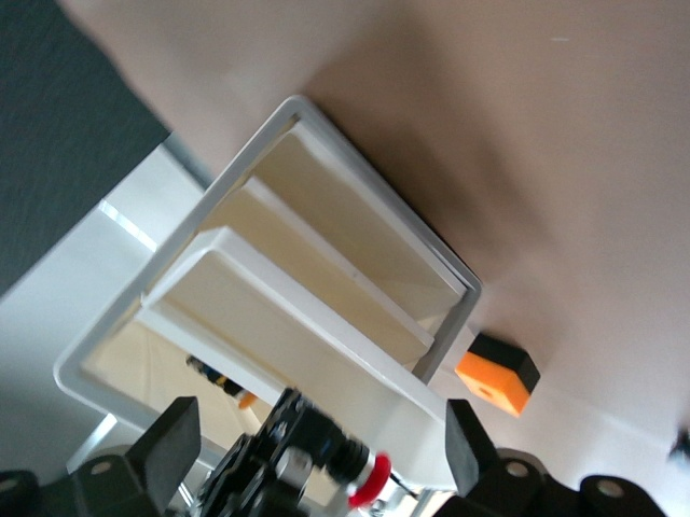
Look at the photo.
[request] How far from the camera would you say the point at [141, 442] is?
Options: 0.12 meters | 0.18 meters
[reply] 0.12 meters
[request] Which one is more in the foreground, the point at [360, 279] or the point at [651, 64]?
Options: the point at [651, 64] | the point at [360, 279]
[reply] the point at [651, 64]
[request] What's the distance to the point at [386, 481] from the camera position?
Options: 0.37 meters | 0.75 meters | 0.09 meters | 0.19 meters
[reply] 0.19 meters
[request] I'm trying to tell which is farther from the camera, the point at [535, 470] or the point at [380, 359].
Options: the point at [535, 470] | the point at [380, 359]
[reply] the point at [380, 359]
